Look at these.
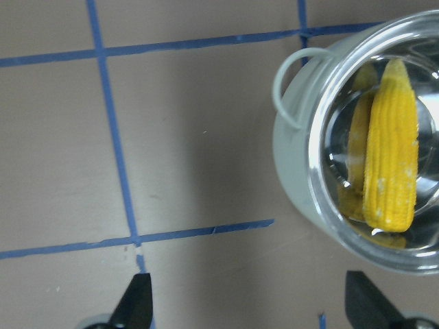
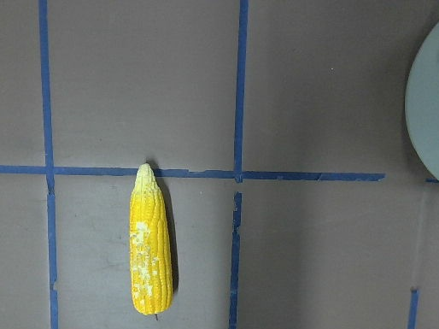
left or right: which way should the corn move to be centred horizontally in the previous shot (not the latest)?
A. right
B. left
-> B. left
